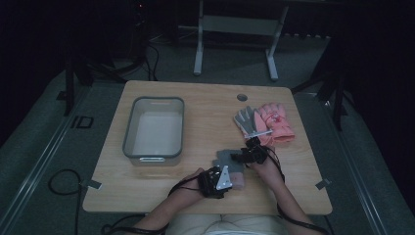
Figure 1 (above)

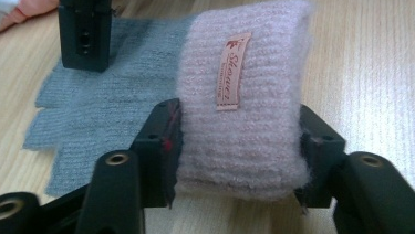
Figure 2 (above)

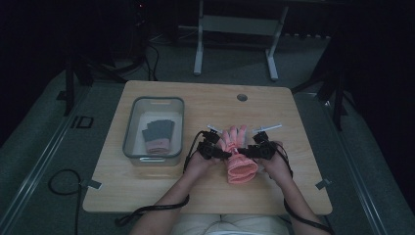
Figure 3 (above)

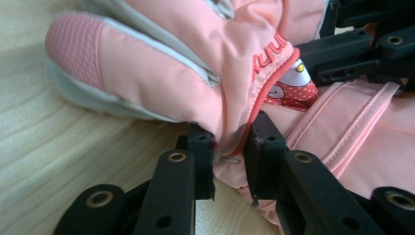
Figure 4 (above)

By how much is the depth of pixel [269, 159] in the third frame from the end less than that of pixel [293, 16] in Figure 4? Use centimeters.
2.2 cm.
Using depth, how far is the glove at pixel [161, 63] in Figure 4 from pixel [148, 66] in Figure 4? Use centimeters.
0.5 cm.
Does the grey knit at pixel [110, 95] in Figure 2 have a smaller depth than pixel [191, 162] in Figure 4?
No.
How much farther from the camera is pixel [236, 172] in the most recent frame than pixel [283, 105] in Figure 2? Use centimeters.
2.6 cm.
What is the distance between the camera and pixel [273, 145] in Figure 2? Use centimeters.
7.6 cm.
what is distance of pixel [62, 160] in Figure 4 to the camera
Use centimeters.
9.0 cm.
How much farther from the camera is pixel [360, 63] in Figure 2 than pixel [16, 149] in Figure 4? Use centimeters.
3.3 cm.
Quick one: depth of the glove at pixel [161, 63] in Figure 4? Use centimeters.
7.3 cm.
